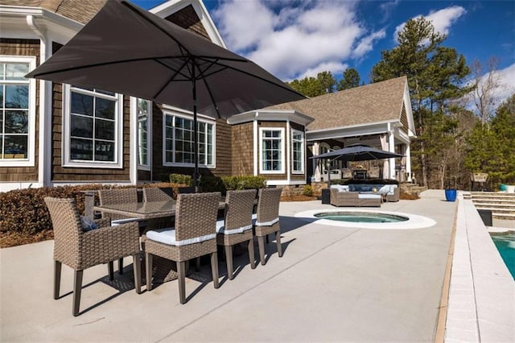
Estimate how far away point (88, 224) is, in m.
2.413
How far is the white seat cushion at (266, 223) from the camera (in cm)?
356.7
